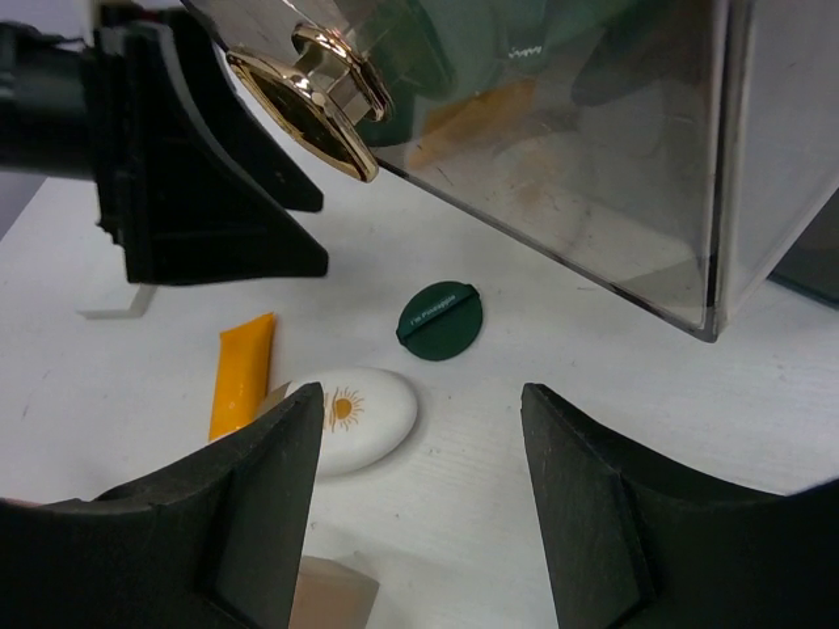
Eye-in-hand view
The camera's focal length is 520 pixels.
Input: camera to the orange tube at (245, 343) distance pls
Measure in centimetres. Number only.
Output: 34.7
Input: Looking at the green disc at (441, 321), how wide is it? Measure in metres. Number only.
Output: 0.051
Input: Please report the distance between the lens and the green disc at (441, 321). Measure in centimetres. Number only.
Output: 29.8
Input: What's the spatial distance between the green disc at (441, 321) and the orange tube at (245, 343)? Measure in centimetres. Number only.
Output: 14.0
